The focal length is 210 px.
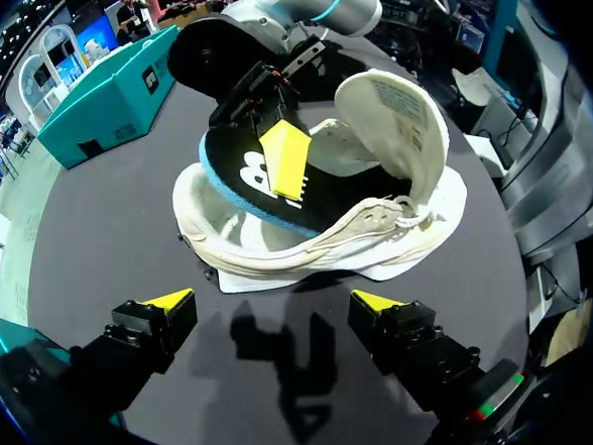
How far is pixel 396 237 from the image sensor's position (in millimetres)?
153

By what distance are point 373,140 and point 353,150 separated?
30mm

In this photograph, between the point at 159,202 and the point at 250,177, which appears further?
the point at 159,202

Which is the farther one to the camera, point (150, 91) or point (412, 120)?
point (150, 91)

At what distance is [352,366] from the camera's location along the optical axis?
6.46 inches

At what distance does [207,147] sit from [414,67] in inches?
119.14

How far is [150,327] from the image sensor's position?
5.4 cm

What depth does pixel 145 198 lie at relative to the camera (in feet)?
0.79

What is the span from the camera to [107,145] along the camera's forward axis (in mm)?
281

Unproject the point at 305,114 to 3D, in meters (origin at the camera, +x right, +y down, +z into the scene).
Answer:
(0.015, -0.168, 0.304)

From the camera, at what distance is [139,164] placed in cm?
26.9

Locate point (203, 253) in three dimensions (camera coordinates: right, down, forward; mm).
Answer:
(-60, 20, 127)

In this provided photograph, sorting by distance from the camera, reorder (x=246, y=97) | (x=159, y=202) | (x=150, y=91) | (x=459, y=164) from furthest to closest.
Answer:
(x=150, y=91) > (x=459, y=164) > (x=159, y=202) > (x=246, y=97)

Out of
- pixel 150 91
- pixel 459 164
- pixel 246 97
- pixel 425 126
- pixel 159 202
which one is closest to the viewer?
pixel 425 126

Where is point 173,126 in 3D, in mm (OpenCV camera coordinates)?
(-214, -169, 304)

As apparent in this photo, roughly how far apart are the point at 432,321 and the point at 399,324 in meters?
0.02

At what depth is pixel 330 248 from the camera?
12.5 centimetres

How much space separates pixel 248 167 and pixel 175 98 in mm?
415

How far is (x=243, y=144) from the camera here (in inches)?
4.19

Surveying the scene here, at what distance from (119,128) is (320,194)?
39.2 centimetres

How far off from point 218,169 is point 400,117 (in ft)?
0.31

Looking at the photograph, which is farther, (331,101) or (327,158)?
(331,101)

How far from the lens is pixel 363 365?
164 millimetres
